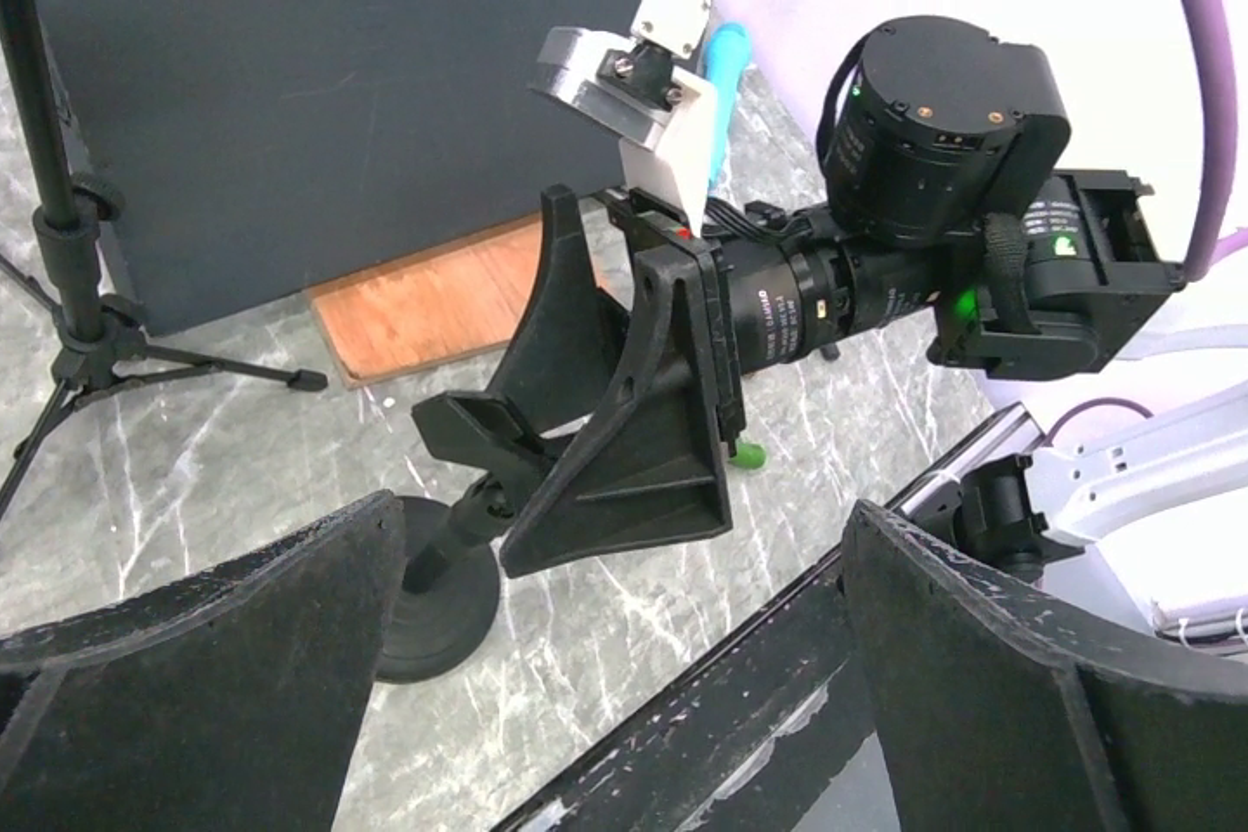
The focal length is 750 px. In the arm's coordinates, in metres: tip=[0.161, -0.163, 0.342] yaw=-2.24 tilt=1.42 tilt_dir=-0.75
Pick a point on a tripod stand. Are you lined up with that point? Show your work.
Tripod stand: pixel (96, 319)
Where the gripper would land, going straight down: (346, 715)
Offset right in the picture ≈ -0.156 m
Offset up in the picture ≈ 0.149 m
Picture right, in the arm's axes = (cos(yaw), sin(yaw)) = (cos(-2.24), sin(-2.24)) = (-0.620, -0.784)
Picture up, in the arm's axes = (-sin(yaw), cos(yaw)) = (0.784, -0.620)
Move = offset right × picture right + offset up × picture up = -0.156 × (-0.620, -0.784) + 0.149 × (0.784, -0.620) = (0.214, 0.030) m
New position = tip + move = (0.161, -0.163) + (0.214, 0.030) = (0.375, -0.133) m
Distance to move = √(0.214² + 0.030²) = 0.216 m
Lined up (within 0.02 m)? 0.216 ≥ 0.02, so no
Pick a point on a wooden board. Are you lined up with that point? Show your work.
Wooden board: pixel (418, 312)
Where the gripper would land, going straight down: (346, 715)
Offset right in the picture ≈ -0.007 m (measured in the arm's xy plane; from this camera angle, the point appears right of the landing spot)
Offset up in the picture ≈ 0.257 m
Picture right, in the arm's axes = (cos(yaw), sin(yaw)) = (cos(-2.24), sin(-2.24)) = (-0.620, -0.784)
Picture up, in the arm's axes = (-sin(yaw), cos(yaw)) = (0.784, -0.620)
Move = offset right × picture right + offset up × picture up = -0.007 × (-0.620, -0.784) + 0.257 × (0.784, -0.620) = (0.206, -0.154) m
New position = tip + move = (0.161, -0.163) + (0.206, -0.154) = (0.367, -0.317) m
Distance to move = √(0.206² + (-0.154)²) = 0.257 m
Lined up (within 0.02 m)? 0.257 ≥ 0.02, so no
